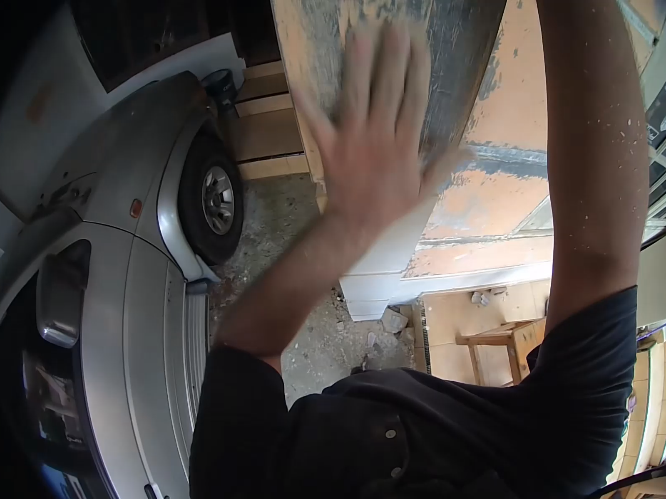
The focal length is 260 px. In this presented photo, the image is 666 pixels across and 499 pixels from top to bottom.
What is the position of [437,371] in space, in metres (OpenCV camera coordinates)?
(0.489, 0.598, 1.056)

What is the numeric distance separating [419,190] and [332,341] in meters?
1.373

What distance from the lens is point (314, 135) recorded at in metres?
0.197

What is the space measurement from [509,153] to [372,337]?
4.273ft

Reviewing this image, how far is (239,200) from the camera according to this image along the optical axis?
1.761 meters

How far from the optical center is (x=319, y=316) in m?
1.485

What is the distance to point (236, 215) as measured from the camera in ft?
5.556

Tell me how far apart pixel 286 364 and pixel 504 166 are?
1.484m

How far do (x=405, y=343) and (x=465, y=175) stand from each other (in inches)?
48.88

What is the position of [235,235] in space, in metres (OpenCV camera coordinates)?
(-0.686, -0.097, 1.688)

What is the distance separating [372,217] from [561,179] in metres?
0.166

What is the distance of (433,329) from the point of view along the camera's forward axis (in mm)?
1171

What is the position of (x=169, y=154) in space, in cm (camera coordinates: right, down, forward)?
(-75.7, -42.3, 92.7)

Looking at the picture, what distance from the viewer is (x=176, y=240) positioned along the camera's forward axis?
1.034m

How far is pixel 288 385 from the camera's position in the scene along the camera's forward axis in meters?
1.388

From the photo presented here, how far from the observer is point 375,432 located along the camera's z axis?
22.3 cm

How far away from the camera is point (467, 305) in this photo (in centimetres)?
118.6
